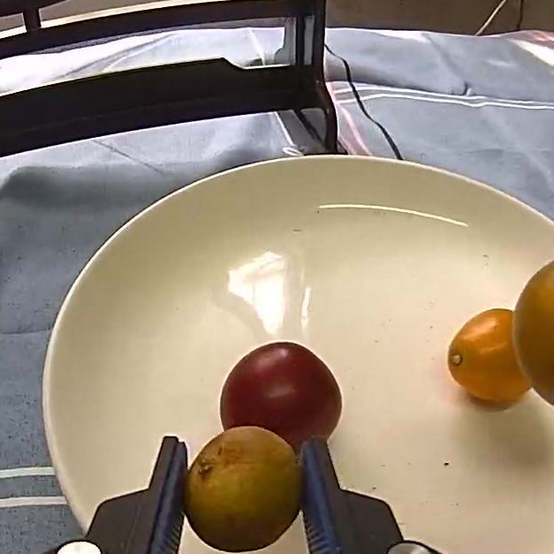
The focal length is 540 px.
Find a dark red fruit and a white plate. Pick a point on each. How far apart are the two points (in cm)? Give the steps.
Dark red fruit: pixel (281, 394), depth ≈ 17.5 cm
White plate: pixel (162, 306), depth ≈ 24.2 cm
Offset across the image ≈ 5.7 cm
Depth offset = 24.2 - 17.5 = 6.7 cm
Distance = √(offset across the image² + depth offset²) = √(5.7² + 6.7²) = 8.8 cm
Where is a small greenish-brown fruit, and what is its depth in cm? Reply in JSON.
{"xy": [241, 491], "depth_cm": 10.4}
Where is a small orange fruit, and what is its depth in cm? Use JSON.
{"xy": [489, 356], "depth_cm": 19.0}
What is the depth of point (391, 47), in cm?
49.2
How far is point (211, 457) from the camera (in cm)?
11.0
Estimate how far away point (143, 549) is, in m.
0.081
